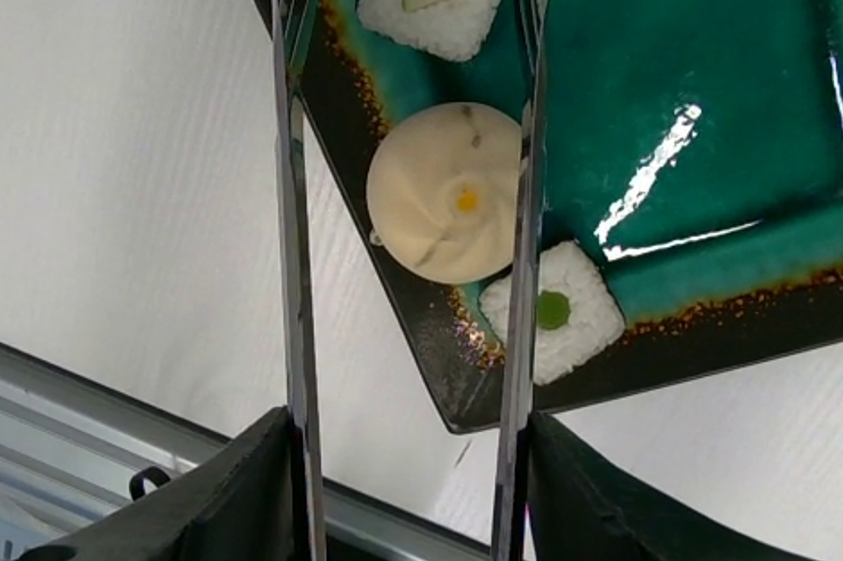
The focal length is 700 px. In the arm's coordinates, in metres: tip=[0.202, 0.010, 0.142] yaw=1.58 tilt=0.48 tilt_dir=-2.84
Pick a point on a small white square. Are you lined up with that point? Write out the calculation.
Small white square: pixel (451, 25)
Where the gripper would land: (459, 285)
Offset right in the picture ≈ -0.006 m
Offset up in the picture ≈ 0.080 m
Picture right, in the arm's axes = (cos(yaw), sin(yaw)) = (cos(1.58), sin(1.58)) = (-0.009, 1.000)
Picture up, in the arm's axes = (-sin(yaw), cos(yaw)) = (-1.000, -0.009)
Move = offset right × picture right + offset up × picture up = -0.006 × (-0.009, 1.000) + 0.080 × (-1.000, -0.009) = (-0.080, -0.007) m
Goal = tip + move = (0.202, 0.010) + (-0.080, -0.007) = (0.122, 0.003) m
Distance to move = √((-0.080)² + (-0.007)²) = 0.080 m
Lined up (within 0.02 m)? 0.080 ≥ 0.02, so no
